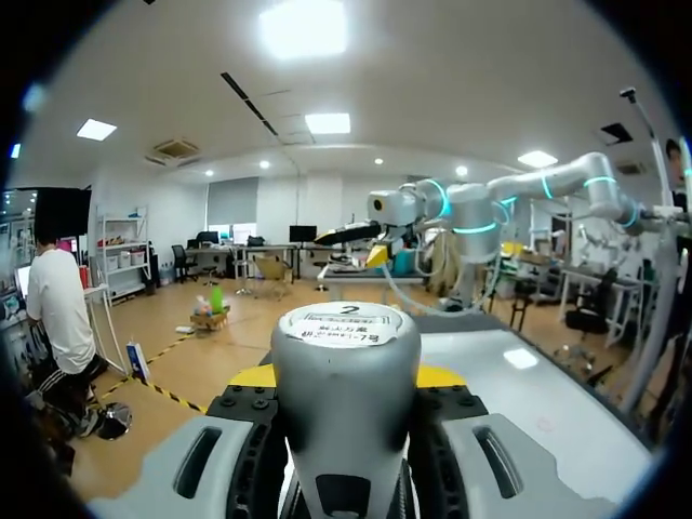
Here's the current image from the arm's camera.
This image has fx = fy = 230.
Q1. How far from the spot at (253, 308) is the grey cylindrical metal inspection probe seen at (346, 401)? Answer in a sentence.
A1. Between the grey cylindrical metal inspection probe seen at (346, 401) and the spot at (253, 308), the distance is 325.3 centimeters.

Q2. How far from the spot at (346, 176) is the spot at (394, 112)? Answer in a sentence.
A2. Between the spot at (394, 112) and the spot at (346, 176), the distance is 255.1 centimeters.

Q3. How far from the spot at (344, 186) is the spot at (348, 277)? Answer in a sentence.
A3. Between the spot at (348, 277) and the spot at (344, 186), the distance is 393.2 centimeters.

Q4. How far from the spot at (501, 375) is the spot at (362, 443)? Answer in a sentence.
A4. Between the spot at (362, 443) and the spot at (501, 375), the distance is 43.5 centimeters.

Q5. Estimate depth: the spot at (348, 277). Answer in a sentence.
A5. From where the picture was taken, the spot at (348, 277) is about 149.0 centimeters away.

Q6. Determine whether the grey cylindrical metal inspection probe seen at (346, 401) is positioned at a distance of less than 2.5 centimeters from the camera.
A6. No

